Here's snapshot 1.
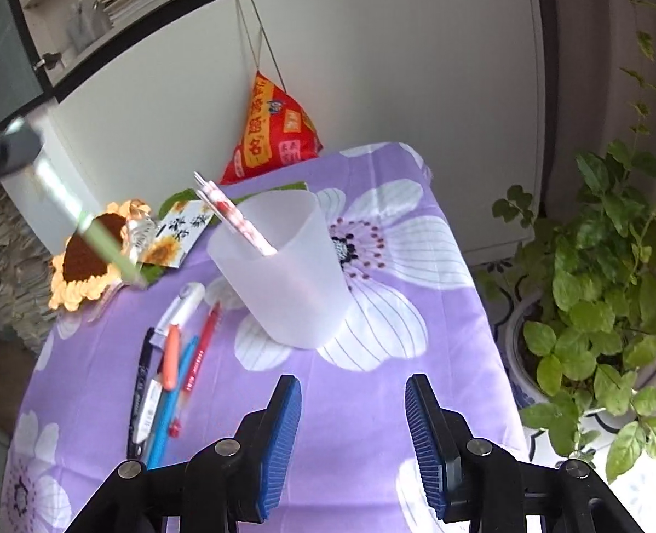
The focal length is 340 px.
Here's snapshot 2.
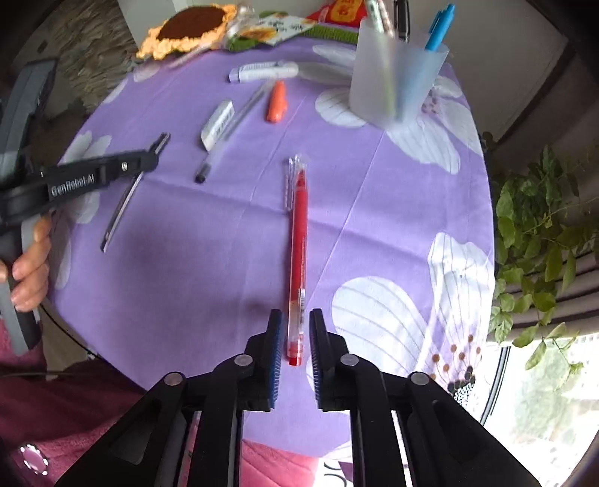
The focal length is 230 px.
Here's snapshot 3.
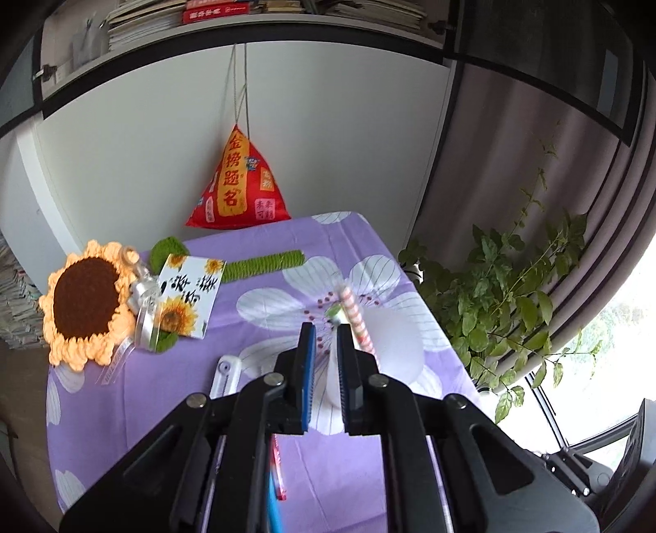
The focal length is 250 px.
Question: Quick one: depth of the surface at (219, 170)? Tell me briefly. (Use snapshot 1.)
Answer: Looks like 69.0 centimetres.

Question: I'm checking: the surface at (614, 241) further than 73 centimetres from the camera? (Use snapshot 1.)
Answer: no

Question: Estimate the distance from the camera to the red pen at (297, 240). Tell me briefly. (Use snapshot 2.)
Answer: Depth: 14.9 centimetres.

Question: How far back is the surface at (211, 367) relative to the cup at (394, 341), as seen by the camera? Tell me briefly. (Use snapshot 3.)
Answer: by 4.9 centimetres

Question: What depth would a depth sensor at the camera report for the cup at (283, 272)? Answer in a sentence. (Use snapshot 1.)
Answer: The cup at (283, 272) sits about 19.1 centimetres away.

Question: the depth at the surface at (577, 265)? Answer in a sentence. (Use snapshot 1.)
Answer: The surface at (577, 265) sits about 33.1 centimetres away.

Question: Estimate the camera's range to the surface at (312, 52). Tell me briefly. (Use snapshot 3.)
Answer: Estimated at 37.1 centimetres.

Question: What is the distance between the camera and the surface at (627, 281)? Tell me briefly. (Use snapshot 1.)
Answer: Roughly 30.4 centimetres from the viewpoint.

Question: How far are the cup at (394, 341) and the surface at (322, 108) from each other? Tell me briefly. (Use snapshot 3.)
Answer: Around 50.5 centimetres, point to point.

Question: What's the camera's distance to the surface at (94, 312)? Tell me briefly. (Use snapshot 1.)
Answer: Estimated at 35.8 centimetres.

